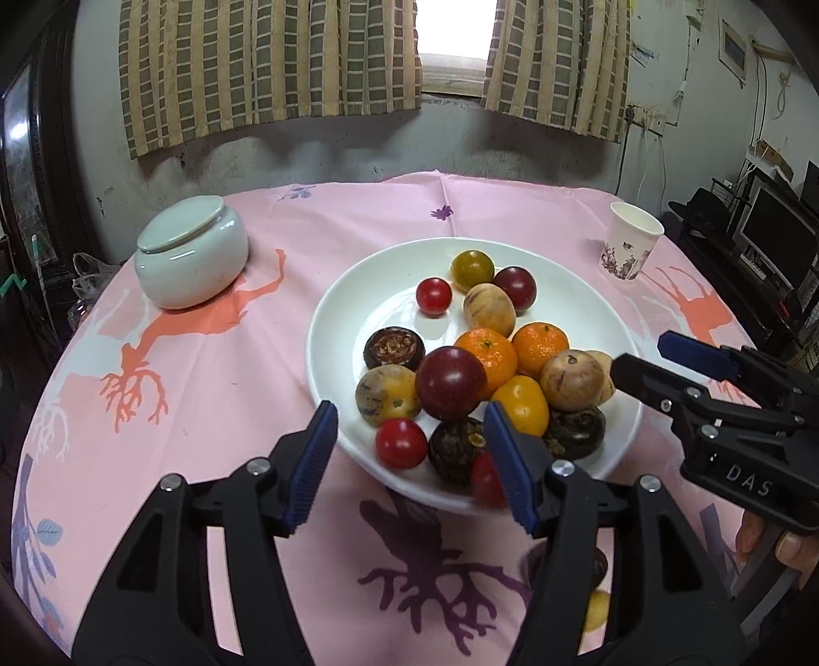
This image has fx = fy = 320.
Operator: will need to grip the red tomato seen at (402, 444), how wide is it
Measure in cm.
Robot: Close to 2.7cm.
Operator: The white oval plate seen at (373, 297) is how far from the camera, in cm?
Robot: Estimated at 26.5cm.
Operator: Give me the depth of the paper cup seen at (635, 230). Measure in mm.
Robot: The depth is 260mm.
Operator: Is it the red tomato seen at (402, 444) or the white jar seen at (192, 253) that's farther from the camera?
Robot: The white jar.
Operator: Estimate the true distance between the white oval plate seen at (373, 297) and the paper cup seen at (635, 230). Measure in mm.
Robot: ~281mm
